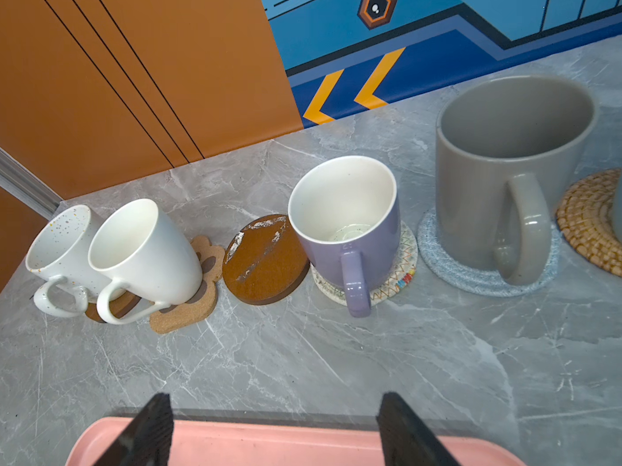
**Tell me whether the jaws would still fall short of the grey cup at column 515, row 127 once pushed 0.12 m along their axis. Write 1 for yes and 0 for no.**
1

**Align with the cream woven round at column 583, row 213: left or right?**
right

**Is the lavender cup at column 344, row 204 found on the right side of the jaws from the camera's view? Write 1 for yes and 0 for no.**
1

**Aligning with the grey cup at column 515, row 127. Lateral correction? Vertical correction?**
right 0.173 m / up 0.057 m

**fingertips to the lavender cup at column 344, row 204, forward component along the gripper's axis only?**
0.210 m

**Forward gap along the gripper's pointing direction between gripper tips and the cream woven round at column 583, row 213?**
0.164 m

